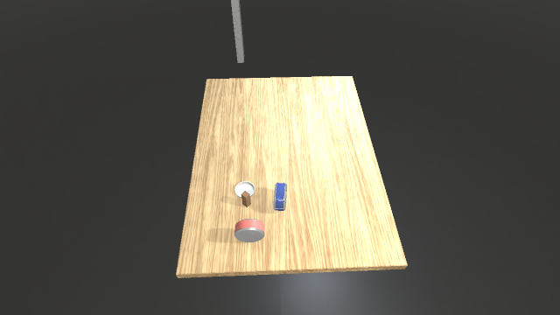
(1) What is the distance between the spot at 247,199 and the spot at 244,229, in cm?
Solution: 12.7 cm
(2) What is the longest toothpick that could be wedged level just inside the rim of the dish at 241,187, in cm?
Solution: 6.0 cm
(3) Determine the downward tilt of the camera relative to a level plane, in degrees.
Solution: 50 deg
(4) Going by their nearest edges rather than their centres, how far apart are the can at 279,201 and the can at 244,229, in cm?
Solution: 6.4 cm
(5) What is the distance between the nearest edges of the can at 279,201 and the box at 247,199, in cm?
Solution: 7.5 cm
